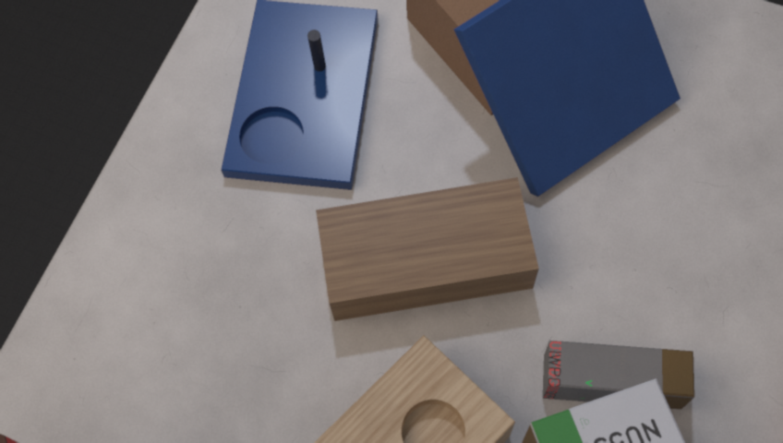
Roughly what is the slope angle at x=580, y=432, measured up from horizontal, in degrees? 0
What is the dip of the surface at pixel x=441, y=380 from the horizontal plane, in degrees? 0
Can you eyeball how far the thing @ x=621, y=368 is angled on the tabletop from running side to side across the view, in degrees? 5
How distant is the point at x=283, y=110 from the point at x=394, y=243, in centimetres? 10
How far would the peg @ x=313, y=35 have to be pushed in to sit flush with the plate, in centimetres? 3
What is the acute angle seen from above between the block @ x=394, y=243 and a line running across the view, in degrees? 9
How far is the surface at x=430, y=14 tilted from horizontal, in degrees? 90
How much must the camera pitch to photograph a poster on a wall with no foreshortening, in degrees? 67
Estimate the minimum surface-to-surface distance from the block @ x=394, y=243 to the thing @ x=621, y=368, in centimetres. 3
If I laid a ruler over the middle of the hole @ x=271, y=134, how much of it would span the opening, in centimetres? 3
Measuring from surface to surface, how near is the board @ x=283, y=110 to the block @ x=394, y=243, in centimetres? 2
